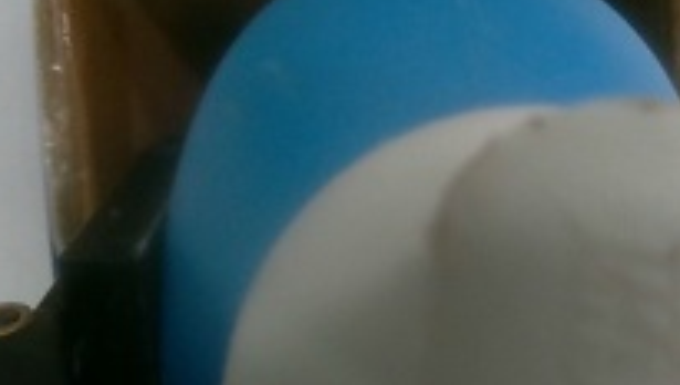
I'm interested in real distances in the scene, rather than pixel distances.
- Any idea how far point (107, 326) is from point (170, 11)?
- Roughly 9.4 centimeters in a straight line.
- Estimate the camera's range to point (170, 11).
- Approximately 15.9 centimeters.
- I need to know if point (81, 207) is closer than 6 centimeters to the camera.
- No
